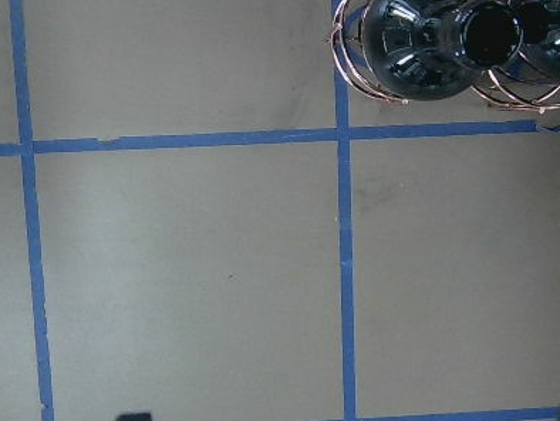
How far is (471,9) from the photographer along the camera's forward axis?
0.824 ft

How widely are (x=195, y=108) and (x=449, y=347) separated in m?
0.280

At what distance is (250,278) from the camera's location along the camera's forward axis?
1.731 feet

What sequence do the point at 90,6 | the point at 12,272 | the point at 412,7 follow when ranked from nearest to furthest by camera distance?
1. the point at 412,7
2. the point at 90,6
3. the point at 12,272

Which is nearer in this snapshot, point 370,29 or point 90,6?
point 370,29

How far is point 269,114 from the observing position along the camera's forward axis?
1.662 feet

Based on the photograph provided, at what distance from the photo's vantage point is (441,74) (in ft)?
1.096

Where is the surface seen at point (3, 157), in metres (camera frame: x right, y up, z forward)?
(-0.212, 0.041, 0.512)

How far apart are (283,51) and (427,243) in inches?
7.45

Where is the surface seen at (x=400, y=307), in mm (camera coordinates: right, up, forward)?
(97, -78, 531)

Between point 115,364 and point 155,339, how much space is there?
0.126 feet

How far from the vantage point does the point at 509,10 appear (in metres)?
0.249

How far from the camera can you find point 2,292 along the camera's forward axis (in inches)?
20.84

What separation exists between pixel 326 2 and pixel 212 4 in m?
0.086

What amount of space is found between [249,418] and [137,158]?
0.229 meters

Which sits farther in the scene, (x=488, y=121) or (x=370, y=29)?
(x=488, y=121)

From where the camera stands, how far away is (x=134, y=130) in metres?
0.509

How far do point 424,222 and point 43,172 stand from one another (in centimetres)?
30.0

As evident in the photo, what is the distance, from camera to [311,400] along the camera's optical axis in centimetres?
54.4

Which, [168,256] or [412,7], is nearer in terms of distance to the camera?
[412,7]

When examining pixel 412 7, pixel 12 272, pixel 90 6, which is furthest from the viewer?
pixel 12 272

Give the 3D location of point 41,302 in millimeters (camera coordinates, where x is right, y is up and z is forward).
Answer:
(-188, -72, 531)

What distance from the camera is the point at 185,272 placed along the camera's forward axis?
527 mm
